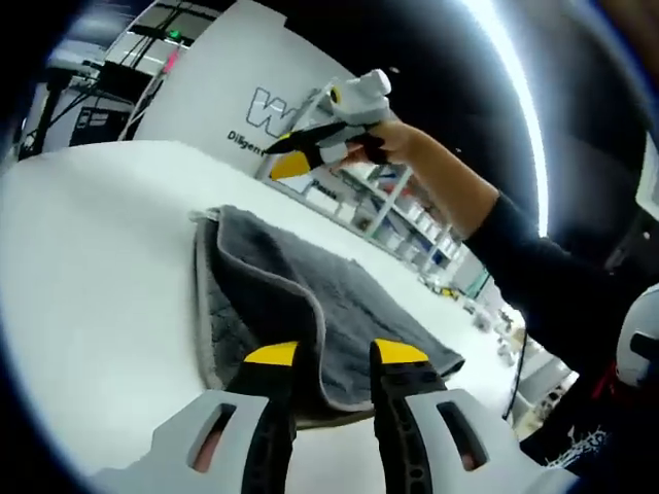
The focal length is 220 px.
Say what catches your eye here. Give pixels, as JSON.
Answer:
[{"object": "folded grey towel", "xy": [299, 298]}, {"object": "white table", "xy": [92, 257]}]

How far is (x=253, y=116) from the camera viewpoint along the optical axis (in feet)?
7.094

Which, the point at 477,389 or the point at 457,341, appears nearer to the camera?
the point at 477,389

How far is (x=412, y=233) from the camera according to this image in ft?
13.687

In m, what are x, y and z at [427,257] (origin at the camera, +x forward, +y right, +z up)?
(3.680, 1.702, -0.207)

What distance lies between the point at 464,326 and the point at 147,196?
0.995 meters

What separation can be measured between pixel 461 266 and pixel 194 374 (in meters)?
6.199

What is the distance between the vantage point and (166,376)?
0.069 m

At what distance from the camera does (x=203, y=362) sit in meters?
0.089

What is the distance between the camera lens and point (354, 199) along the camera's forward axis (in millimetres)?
3272

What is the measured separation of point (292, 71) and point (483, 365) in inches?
122.68

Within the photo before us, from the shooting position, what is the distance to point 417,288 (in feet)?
2.823

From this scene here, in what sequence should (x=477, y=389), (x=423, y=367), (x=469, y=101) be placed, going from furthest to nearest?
(x=469, y=101) > (x=477, y=389) > (x=423, y=367)

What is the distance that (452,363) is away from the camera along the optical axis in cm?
24.1

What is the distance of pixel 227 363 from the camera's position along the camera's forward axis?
96mm

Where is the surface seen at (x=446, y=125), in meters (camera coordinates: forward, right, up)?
(2.487, 1.629, 1.745)

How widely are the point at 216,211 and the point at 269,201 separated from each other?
1.332 ft

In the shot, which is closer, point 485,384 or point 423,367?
point 423,367
